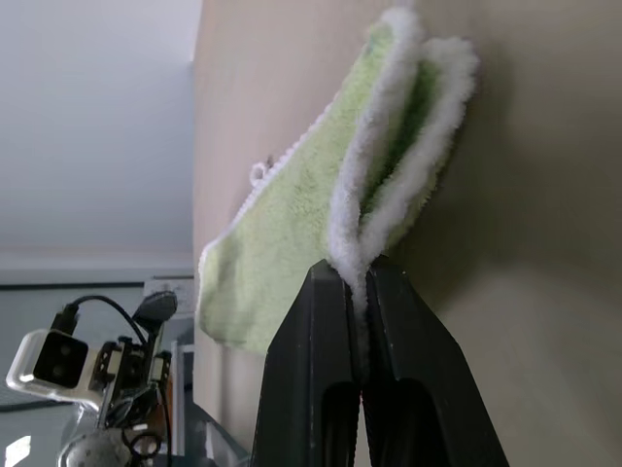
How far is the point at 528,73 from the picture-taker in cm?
8.8

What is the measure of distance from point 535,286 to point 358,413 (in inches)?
2.12

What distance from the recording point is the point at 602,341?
0.08 metres

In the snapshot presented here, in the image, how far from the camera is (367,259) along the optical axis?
80 millimetres

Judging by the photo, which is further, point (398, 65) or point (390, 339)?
point (398, 65)

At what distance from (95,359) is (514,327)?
13.44 inches

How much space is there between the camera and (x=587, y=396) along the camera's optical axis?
0.259 ft

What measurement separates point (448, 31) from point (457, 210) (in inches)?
1.91

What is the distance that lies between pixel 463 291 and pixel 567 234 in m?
0.03

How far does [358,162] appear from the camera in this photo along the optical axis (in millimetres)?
86

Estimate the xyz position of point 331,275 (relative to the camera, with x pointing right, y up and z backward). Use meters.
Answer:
(0.005, -0.009, -0.078)

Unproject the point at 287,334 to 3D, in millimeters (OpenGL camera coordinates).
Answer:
(-3, -18, -68)

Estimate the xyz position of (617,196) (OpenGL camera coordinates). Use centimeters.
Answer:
(6.0, 0.7, -7.3)

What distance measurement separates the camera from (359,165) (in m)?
0.09

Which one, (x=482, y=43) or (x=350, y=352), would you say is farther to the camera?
(x=482, y=43)

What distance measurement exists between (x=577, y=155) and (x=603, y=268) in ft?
0.08

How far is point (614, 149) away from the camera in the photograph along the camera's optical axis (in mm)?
73

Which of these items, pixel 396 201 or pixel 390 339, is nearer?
pixel 390 339

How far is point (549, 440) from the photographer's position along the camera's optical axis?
0.282ft

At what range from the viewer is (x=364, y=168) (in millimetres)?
86
